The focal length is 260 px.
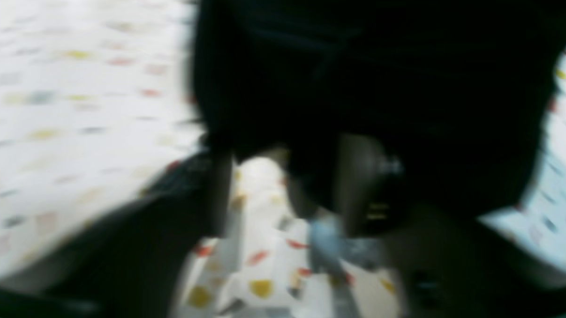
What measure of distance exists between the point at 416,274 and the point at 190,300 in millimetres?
132

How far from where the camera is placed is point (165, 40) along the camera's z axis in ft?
0.632

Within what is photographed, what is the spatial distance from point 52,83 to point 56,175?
6.7 centimetres

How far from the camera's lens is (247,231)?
16.3cm

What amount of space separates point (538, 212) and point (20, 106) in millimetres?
364

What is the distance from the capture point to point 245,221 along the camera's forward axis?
0.538 feet

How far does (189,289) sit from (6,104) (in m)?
0.180

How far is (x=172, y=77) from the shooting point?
18.6 centimetres

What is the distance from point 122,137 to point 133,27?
86 mm

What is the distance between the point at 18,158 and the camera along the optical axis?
0.171 m

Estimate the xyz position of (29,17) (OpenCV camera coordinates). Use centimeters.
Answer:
(-19.2, -10.7, 19.5)

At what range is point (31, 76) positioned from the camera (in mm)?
183

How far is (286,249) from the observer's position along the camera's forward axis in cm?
16.0

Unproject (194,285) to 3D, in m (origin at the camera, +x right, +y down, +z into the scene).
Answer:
(-0.053, 0.076, 0.153)

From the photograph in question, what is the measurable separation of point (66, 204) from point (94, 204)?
1.8cm

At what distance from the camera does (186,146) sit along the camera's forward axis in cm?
17.7

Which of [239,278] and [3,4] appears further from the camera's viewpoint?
[3,4]

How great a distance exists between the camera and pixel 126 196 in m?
0.167

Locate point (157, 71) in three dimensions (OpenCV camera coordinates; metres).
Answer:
(-0.091, -0.063, 0.187)
